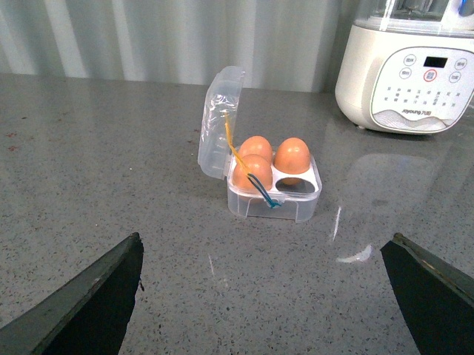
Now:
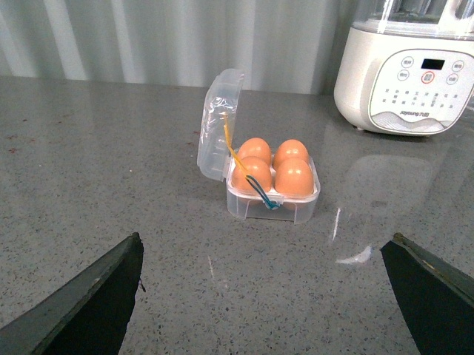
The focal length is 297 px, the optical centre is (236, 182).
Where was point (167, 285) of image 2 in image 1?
[167, 285]
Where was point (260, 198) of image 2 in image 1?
[261, 197]
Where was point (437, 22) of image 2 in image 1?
[440, 19]
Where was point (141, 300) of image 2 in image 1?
[141, 300]
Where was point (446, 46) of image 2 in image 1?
[449, 43]
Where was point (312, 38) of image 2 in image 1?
[313, 35]
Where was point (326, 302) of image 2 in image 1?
[327, 301]
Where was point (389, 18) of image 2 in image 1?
[391, 16]
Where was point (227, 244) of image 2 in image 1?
[227, 243]
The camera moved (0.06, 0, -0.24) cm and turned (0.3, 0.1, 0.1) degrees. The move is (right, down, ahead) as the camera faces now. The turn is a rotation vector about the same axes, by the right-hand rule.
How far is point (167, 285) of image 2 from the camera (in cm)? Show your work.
In image 1: (167, 285)
Lens distortion: small
With the camera's turn undone = (167, 285) rotated by (-0.3, -0.1, -0.1) degrees = (167, 287)
Shift in y = 287 − 285 = 2 px, too small to triangulate
Depth ≈ 24.4 cm
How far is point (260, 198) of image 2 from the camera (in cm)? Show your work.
In image 1: (261, 197)
Lens distortion: small
With the camera's turn undone = (261, 197) rotated by (-0.3, -0.1, -0.1) degrees = (261, 199)
Shift in x = 261 − 260 = 1 px, too small to triangulate
Depth ≈ 30.2 cm
